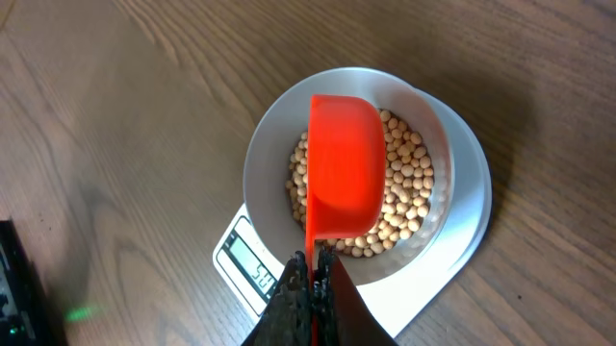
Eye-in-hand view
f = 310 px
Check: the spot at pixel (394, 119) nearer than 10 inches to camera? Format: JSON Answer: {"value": true}
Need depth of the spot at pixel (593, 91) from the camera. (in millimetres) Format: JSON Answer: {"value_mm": 189}
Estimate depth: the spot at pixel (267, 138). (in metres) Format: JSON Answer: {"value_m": 0.201}
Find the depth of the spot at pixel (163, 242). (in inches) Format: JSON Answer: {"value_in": 13.4}
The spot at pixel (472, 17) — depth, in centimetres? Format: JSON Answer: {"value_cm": 22.6}
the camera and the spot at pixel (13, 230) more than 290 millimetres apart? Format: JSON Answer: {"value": true}
